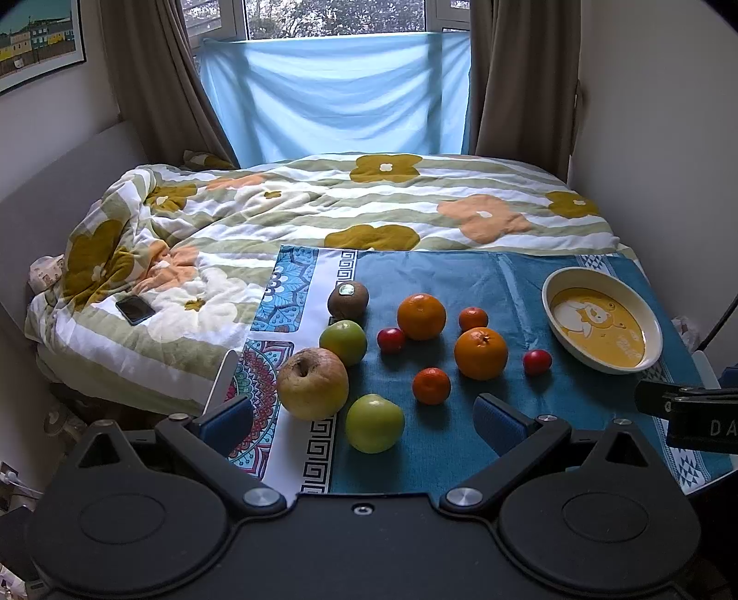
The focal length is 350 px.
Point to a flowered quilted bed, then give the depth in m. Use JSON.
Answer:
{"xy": [370, 202], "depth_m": 1.081}

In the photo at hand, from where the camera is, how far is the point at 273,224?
103.2 centimetres

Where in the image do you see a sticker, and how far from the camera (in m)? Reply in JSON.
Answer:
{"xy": [347, 289], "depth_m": 0.439}

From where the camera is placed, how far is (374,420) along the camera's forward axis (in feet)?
0.99

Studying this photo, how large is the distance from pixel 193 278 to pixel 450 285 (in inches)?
28.40

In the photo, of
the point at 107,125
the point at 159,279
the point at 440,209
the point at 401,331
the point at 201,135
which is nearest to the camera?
the point at 401,331

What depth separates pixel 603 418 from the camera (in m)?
0.32

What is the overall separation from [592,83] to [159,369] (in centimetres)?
186.2

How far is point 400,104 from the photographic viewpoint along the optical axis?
143.7 cm

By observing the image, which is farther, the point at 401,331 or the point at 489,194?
the point at 489,194

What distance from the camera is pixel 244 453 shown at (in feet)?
1.05

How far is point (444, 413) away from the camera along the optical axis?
350mm

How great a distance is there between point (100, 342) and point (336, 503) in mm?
898

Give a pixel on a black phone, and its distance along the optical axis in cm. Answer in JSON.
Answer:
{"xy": [134, 309], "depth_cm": 77.9}

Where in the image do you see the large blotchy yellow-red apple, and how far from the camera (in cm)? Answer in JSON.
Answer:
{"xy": [313, 383], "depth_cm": 31.3}

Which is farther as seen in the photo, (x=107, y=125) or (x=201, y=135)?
(x=201, y=135)

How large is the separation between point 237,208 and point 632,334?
116.2 centimetres

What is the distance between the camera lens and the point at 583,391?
0.35 m

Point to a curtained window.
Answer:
[336, 91]

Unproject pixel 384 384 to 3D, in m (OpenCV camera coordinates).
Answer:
(0.024, 0.071, 0.380)

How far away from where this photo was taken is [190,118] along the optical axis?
135.7 centimetres

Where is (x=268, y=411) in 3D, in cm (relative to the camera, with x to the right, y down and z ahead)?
(-10.4, 9.9, 35.9)

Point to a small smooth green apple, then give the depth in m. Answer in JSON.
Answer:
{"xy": [373, 422], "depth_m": 0.300}
